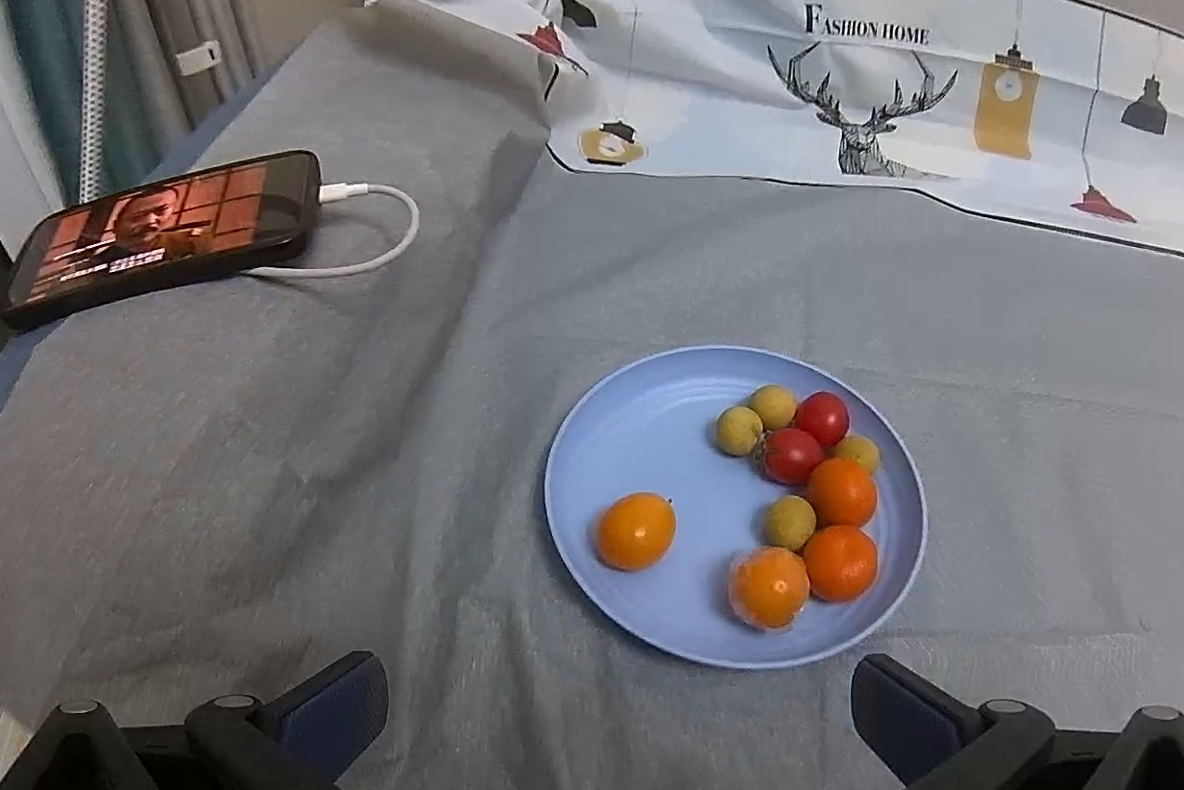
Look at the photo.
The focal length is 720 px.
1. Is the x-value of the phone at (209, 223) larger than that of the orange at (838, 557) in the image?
no
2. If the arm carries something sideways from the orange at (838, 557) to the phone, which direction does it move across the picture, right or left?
left
